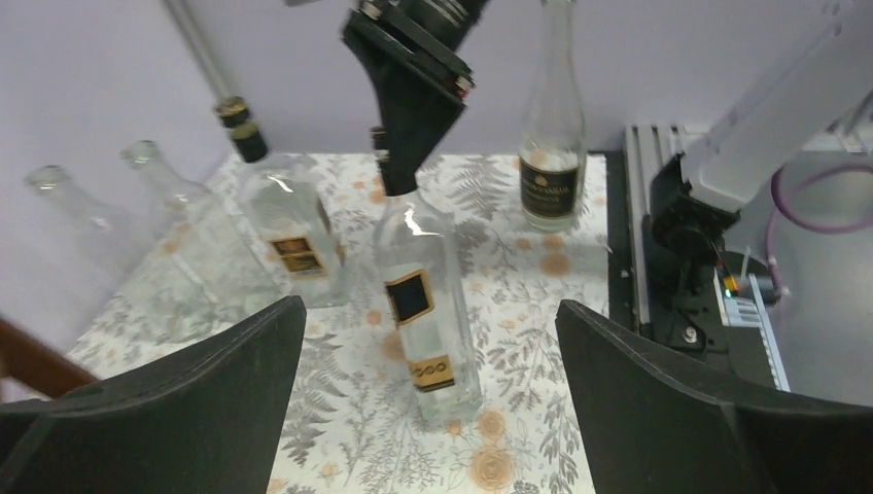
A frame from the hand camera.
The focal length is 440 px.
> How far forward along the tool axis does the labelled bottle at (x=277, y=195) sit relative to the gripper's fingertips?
9.9 in
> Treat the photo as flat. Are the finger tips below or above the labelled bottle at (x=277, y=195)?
below
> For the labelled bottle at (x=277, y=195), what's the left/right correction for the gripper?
left: 6.4 in
